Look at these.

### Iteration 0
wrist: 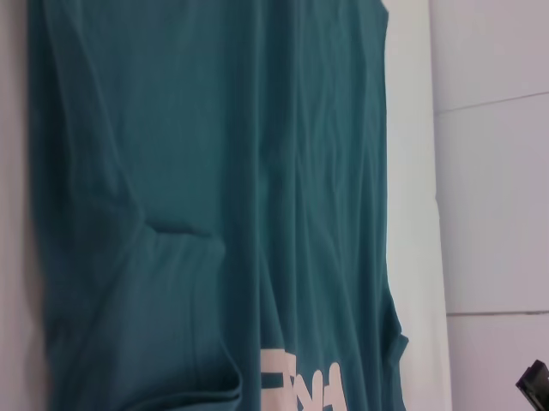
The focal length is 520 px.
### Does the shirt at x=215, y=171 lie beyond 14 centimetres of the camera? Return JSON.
{"value": true}

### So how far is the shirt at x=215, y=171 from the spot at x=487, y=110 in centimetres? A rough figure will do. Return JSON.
{"value_cm": 83}

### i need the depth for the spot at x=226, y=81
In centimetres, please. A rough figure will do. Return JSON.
{"value_cm": 28}

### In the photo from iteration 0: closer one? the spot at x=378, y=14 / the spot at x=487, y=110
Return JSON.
{"value": "spot at x=378, y=14"}

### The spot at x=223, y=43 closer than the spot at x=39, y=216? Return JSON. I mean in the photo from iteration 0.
{"value": false}


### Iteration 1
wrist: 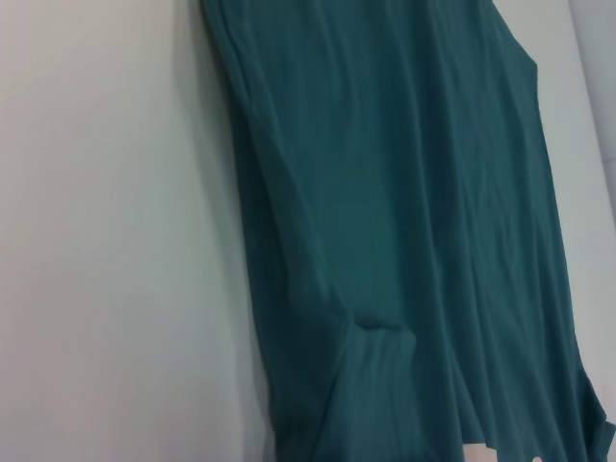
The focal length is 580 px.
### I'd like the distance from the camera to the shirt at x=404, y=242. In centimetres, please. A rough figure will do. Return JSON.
{"value_cm": 31}

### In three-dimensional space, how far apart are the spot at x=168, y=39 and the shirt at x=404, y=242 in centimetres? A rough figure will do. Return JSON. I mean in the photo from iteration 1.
{"value_cm": 16}


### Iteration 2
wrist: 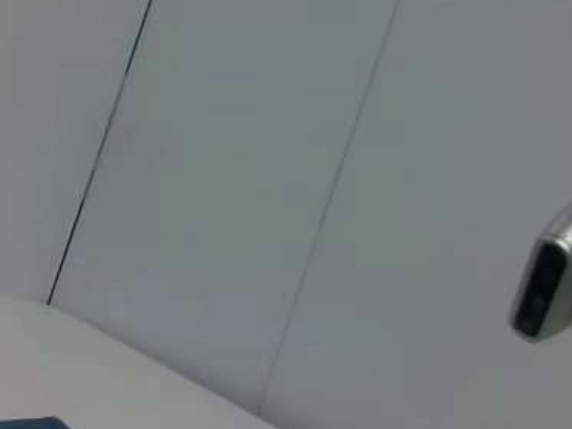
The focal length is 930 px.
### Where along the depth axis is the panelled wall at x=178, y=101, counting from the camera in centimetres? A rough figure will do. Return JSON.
{"value_cm": 125}

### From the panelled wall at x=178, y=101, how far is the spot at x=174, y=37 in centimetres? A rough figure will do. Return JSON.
{"value_cm": 9}


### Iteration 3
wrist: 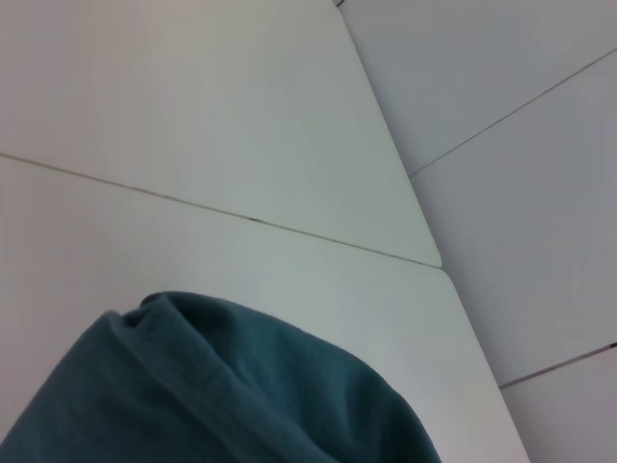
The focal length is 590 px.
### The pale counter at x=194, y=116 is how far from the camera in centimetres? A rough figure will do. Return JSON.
{"value_cm": 60}

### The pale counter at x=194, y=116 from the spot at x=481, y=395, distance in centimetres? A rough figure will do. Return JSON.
{"value_cm": 54}

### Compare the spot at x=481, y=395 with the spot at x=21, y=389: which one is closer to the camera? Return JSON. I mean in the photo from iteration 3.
{"value": "spot at x=21, y=389"}

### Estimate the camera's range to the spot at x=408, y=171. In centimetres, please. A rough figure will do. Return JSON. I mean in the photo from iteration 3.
{"value_cm": 107}

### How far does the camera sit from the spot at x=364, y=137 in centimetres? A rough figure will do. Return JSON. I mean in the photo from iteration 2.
{"value_cm": 111}

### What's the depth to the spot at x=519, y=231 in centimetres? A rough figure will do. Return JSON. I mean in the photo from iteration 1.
{"value_cm": 48}

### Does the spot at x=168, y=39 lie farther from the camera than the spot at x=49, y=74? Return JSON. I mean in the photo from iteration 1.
{"value": true}

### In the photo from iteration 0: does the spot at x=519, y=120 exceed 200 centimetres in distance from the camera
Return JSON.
{"value": false}

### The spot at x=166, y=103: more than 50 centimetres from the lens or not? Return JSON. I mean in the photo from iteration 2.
{"value": true}

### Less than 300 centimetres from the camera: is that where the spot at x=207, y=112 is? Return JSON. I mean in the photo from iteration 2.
{"value": true}

